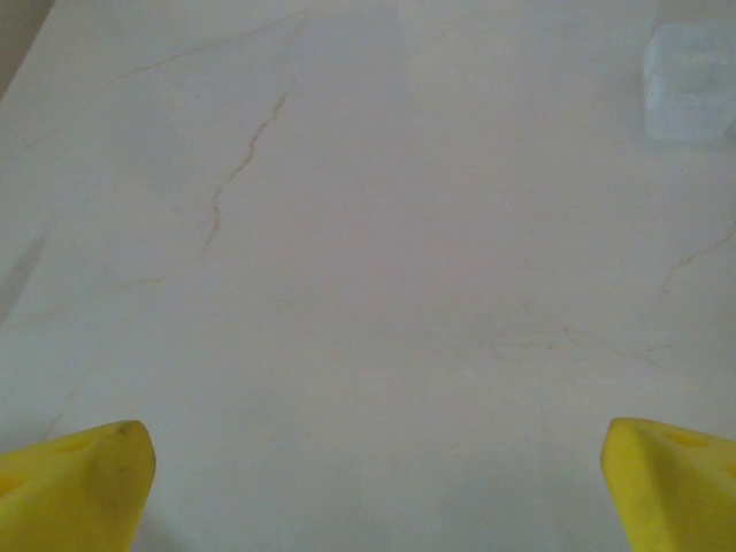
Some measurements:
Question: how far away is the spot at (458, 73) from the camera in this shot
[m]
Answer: Roughly 0.21 m.

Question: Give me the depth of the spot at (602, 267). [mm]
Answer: Roughly 158 mm.

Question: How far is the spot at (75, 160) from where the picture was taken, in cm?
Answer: Roughly 25 cm.

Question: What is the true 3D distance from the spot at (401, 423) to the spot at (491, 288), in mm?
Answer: Roughly 58 mm.

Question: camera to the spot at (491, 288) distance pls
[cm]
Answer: Roughly 16 cm.

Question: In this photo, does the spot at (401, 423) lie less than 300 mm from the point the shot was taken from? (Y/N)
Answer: Y.

